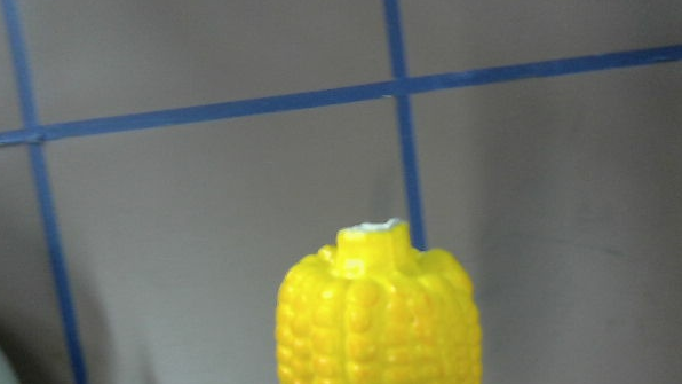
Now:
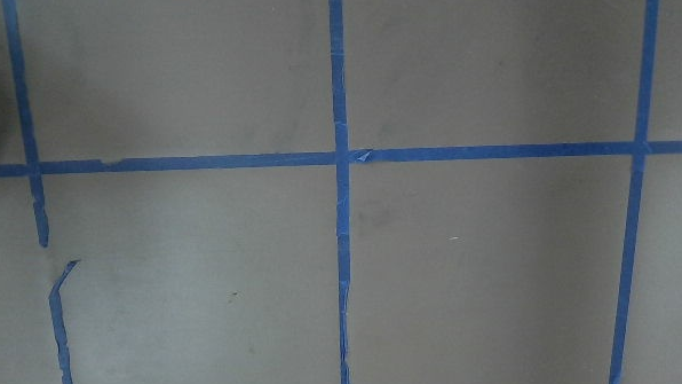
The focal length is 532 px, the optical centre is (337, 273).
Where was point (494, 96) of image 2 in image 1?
[609, 356]
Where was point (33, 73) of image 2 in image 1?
[98, 380]
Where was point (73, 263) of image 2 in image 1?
out of view
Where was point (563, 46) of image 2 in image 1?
[680, 297]
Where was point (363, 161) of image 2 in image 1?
out of view
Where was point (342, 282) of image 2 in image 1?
out of view
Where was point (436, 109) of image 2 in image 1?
[545, 375]
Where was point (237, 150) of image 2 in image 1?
out of view
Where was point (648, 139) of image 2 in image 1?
out of view
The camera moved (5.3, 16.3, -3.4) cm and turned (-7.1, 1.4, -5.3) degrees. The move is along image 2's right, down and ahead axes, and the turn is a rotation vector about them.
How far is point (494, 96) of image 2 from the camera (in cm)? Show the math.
Same point in image 1: (609, 356)
Lens distortion: small
With the camera's turn undone = (609, 356) rotated by (7.1, -1.4, 5.3) degrees = (584, 312)
Shift in y = 312 - 96 = 216 px
Pixels from centre = 312 - 273 = 39 px
Depth = (focal length × move down - pixels from centre × move ahead) / shift = (532 × 16.3 - 39 × (-3.4)) / 216 = (8671.6 - (-132.6)) / 216 = 8804.2 / 216 = 40.8 cm
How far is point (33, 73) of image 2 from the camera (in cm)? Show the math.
Same point in image 1: (98, 380)
Lens distortion: small
With the camera's turn undone = (98, 380) rotated by (7.1, -1.4, 5.3) degrees = (80, 291)
Shift in y = 291 - 73 = 218 px
Pixels from centre = 291 - 273 = 18 px
Depth = (focal length × move down - pixels from centre × move ahead) / shift = (532 × 16.3 - 18 × (-3.4)) / 218 = (8671.6 - (-61.2)) / 218 = 8732.8 / 218 = 40.1 cm
